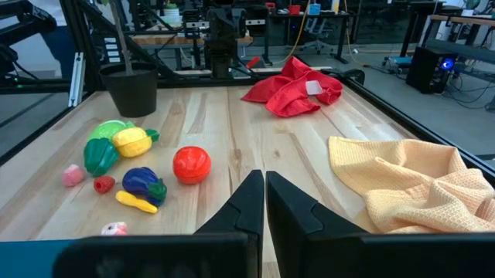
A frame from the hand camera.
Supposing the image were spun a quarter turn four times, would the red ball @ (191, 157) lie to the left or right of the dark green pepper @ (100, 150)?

right

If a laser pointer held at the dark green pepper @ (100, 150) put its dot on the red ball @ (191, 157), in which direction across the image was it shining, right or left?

right

